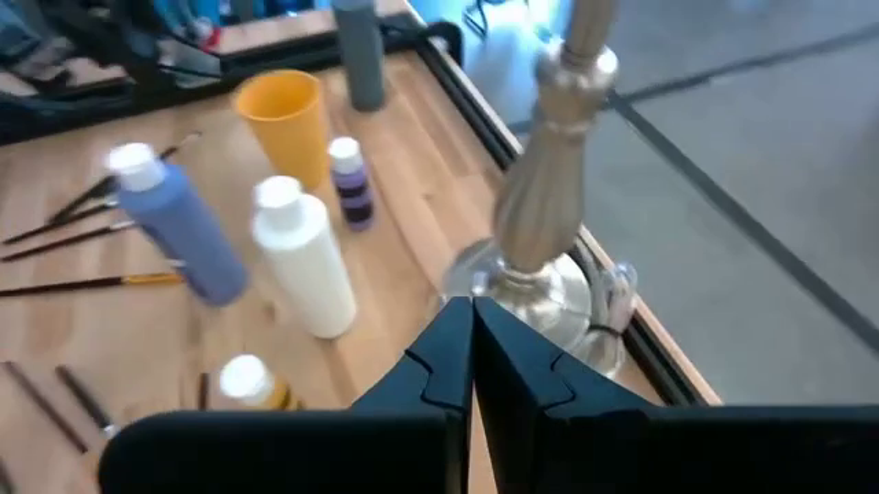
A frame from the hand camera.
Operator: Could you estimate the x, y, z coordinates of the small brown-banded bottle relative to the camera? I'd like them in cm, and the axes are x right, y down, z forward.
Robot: (-11.1, 8.5, 26.8)
